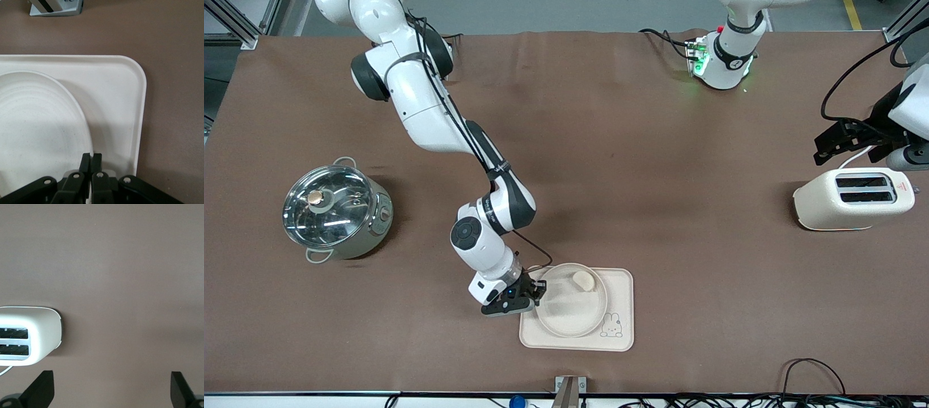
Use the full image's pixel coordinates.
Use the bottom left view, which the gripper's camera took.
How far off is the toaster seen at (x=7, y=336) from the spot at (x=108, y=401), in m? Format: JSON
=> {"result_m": 0.376}
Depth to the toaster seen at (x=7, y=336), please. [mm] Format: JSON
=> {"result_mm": 536}
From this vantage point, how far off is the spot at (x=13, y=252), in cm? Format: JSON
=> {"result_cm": 64.6}
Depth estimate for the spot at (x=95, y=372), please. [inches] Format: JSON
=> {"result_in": 25.7}
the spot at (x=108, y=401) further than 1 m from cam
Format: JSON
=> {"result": false}
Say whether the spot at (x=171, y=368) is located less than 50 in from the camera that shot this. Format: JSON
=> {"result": true}
